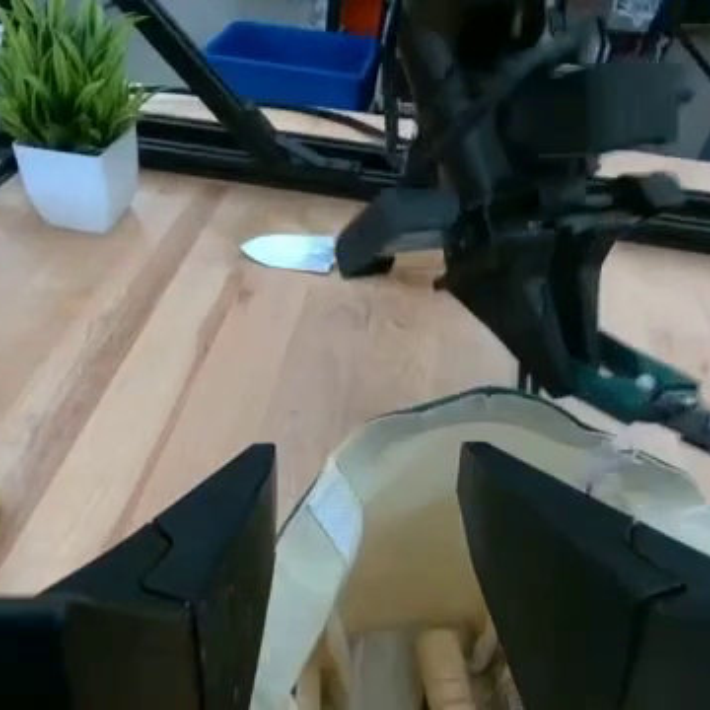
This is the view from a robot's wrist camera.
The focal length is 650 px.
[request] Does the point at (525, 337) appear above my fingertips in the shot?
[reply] Yes
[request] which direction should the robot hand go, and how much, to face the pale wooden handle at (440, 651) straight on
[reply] Right 0.040 m and down 0.133 m
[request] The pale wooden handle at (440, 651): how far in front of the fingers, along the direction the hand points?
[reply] 0.094 m
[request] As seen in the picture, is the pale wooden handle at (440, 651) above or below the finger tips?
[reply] Below
